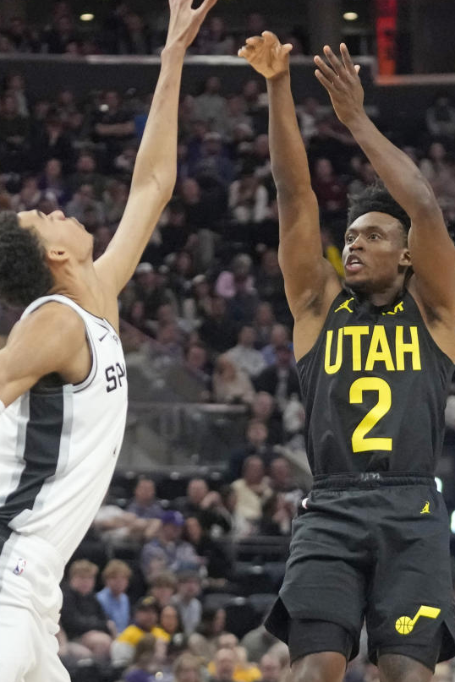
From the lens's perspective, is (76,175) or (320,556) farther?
(76,175)

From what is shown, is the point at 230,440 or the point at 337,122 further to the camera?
the point at 337,122

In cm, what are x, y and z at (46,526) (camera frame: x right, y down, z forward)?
(-50, 51, 495)

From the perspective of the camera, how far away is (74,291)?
205 inches

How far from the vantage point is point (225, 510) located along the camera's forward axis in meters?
14.4

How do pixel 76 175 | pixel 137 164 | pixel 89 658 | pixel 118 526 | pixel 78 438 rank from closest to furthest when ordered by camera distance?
1. pixel 78 438
2. pixel 137 164
3. pixel 89 658
4. pixel 118 526
5. pixel 76 175

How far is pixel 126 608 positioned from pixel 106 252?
7141 millimetres

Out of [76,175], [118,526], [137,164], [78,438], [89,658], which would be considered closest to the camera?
[78,438]

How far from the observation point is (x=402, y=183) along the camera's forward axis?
5461 millimetres

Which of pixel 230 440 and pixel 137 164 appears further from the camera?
pixel 230 440

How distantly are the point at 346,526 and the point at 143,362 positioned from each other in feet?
30.1

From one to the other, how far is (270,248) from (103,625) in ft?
25.1

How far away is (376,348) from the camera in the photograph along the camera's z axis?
555 centimetres

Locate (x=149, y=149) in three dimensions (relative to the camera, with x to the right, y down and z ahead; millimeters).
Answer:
(-257, -629, 5921)

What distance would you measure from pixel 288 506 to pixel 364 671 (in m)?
2.37

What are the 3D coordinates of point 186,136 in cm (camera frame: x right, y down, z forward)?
(-46, -231, 2037)

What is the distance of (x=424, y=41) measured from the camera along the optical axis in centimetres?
2050

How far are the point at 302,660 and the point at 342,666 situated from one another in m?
0.12

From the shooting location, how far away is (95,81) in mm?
20879

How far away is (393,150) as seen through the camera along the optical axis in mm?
5559

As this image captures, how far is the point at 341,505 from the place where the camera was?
215 inches

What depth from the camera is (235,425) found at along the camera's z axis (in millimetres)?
15285

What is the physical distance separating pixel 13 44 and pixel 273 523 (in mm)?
8638
